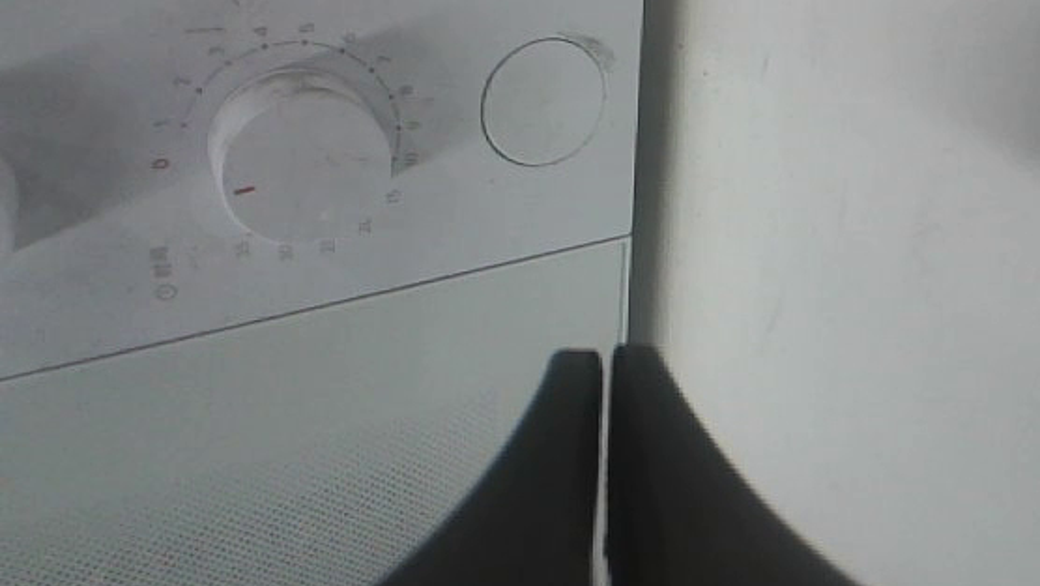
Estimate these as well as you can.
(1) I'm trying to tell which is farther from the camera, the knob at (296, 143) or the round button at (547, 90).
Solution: The round button.
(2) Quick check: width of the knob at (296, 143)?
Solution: About 3.6 cm.
